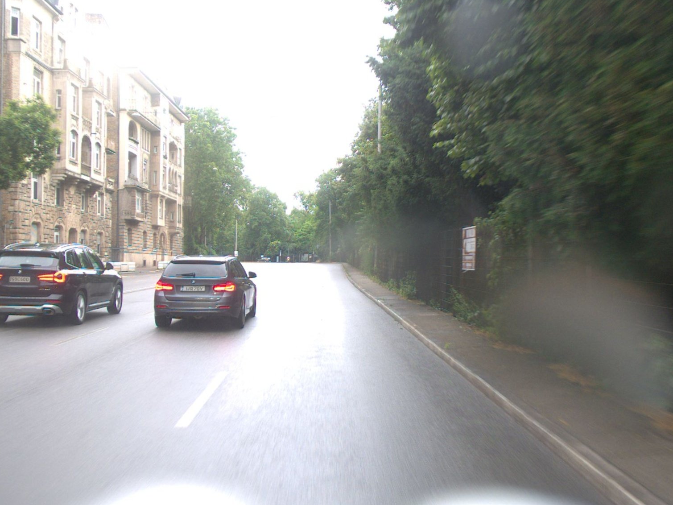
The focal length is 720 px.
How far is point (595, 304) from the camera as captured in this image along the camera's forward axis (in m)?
8.10

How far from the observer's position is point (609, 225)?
6.81 metres

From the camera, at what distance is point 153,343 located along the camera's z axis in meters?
12.1

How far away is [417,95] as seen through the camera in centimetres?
1666

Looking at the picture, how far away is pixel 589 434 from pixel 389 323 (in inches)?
417

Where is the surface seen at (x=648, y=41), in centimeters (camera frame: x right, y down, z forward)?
(190, -122, 437)

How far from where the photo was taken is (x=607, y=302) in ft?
25.4

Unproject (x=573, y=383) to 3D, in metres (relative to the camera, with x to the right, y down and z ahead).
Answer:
(2.54, 1.34, 7.72)

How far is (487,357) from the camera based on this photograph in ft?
32.2

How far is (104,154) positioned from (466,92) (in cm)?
5436

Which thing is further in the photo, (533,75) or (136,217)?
(136,217)

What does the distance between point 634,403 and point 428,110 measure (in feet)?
36.3

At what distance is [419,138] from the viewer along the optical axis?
1651 centimetres

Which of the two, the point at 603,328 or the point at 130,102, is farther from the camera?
the point at 130,102

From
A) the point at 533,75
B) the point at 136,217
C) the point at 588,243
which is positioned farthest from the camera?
the point at 136,217

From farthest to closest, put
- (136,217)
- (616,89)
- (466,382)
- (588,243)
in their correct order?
(136,217)
(466,382)
(588,243)
(616,89)

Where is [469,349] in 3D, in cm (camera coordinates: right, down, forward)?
(198, 137, 1067)

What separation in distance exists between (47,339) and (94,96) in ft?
161

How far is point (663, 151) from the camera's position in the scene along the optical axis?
4486 millimetres

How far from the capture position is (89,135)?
56624mm

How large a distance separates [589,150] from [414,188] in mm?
13057

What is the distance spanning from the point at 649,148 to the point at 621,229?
6.62 ft

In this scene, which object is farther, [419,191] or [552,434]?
[419,191]
